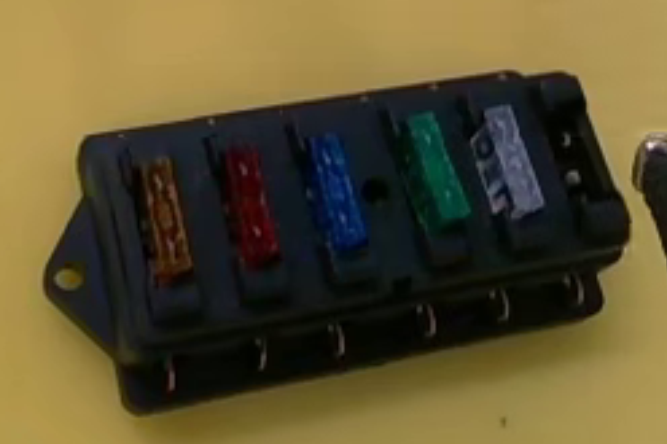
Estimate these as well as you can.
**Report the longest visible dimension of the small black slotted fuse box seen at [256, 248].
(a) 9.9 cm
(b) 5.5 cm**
a

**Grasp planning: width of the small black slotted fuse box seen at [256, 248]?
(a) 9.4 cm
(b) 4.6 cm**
b

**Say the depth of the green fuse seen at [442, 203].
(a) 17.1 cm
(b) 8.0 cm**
a

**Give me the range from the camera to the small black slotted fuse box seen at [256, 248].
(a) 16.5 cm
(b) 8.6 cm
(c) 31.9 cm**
a

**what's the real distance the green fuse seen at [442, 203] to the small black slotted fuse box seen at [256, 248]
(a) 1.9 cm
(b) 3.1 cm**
b

